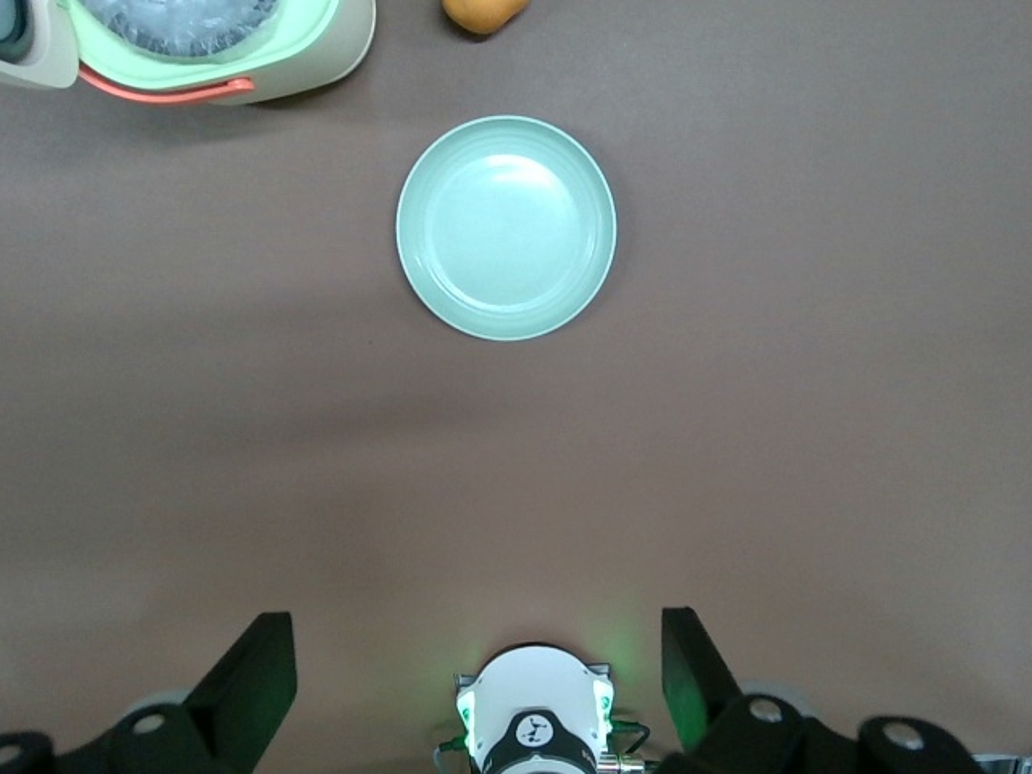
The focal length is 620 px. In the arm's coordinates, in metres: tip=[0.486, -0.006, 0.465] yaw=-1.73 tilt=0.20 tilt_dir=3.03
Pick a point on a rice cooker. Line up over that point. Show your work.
Rice cooker: pixel (194, 47)
Spot straight below the gripper: (509, 287)
Gap right in the image ≈ -0.186 m
Gap up in the image ≈ 0.180 m
Image right, in the arm's axes = (cos(yaw), sin(yaw)) = (cos(-1.73), sin(-1.73)) = (-0.159, -0.987)
Image up, in the arm's axes = (-sin(yaw), cos(yaw)) = (0.987, -0.159)
Move = gap right * image right + gap up * image up = -0.186 * (-0.159, -0.987) + 0.180 * (0.987, -0.159) = (0.207, 0.155) m
Goal = tip + move = (0.486, -0.006) + (0.207, 0.155) = (0.693, 0.149) m
Distance to move = sqrt(0.207^2 + 0.155^2) = 0.259 m
Lined up already (within 0.02 m)? 0.259 >= 0.02, so no
